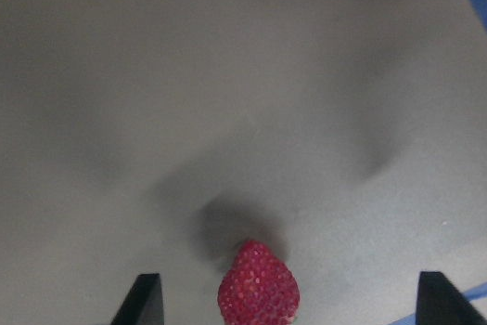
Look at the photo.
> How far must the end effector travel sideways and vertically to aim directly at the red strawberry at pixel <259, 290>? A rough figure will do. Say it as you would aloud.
left: eleven millimetres / down: zero millimetres
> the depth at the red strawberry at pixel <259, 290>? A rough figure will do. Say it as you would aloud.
one hundred fifty-six millimetres
